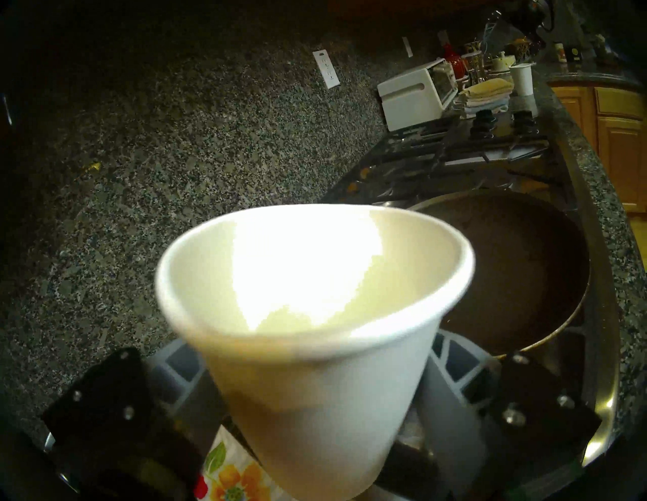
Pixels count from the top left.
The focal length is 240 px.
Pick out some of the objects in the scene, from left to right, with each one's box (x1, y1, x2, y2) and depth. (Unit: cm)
- floral cloth: [194, 426, 295, 501], 19.7 cm
- white wall outlet: [313, 49, 340, 89], 68.6 cm
- black gas stove: [321, 110, 615, 500], 40.8 cm
- white toaster oven: [377, 58, 457, 131], 80.2 cm
- black frying pan: [411, 190, 590, 356], 19.6 cm
- red bottle: [443, 43, 466, 80], 141.1 cm
- folded towel: [460, 78, 514, 99], 62.2 cm
- folded towel: [463, 91, 512, 107], 64.9 cm

